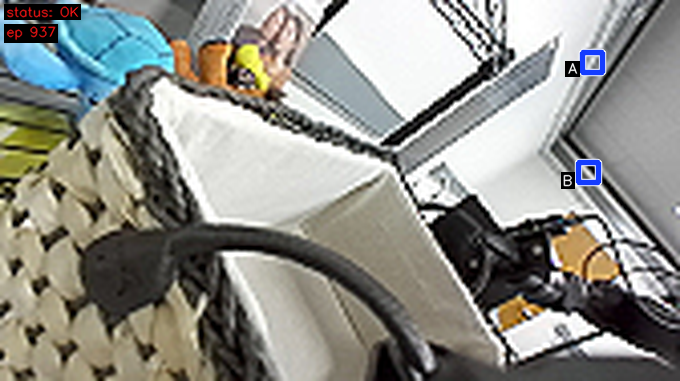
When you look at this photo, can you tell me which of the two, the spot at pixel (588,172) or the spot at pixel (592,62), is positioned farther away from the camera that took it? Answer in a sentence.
Looking at the spot at pixel (588,172) and the spot at pixel (592,62), the one further back is the spot at pixel (588,172).
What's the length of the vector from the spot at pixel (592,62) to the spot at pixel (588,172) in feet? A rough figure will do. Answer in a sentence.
A string stretched from the spot at pixel (592,62) to the spot at pixel (588,172) would measure 7 feet.
